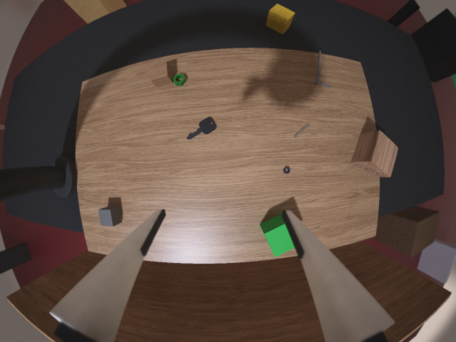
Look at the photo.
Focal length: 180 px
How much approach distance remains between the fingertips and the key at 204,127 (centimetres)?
20.5 centimetres or so.

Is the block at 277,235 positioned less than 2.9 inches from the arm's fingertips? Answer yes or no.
no

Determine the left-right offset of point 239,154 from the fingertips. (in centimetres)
Best guess: 2.0 centimetres to the right.

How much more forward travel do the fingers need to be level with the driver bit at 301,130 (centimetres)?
Approx. 20.3 centimetres.

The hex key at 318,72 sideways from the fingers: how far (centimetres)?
Just about 17.2 centimetres to the right.

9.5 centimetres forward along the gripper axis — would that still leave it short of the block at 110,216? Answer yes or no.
yes

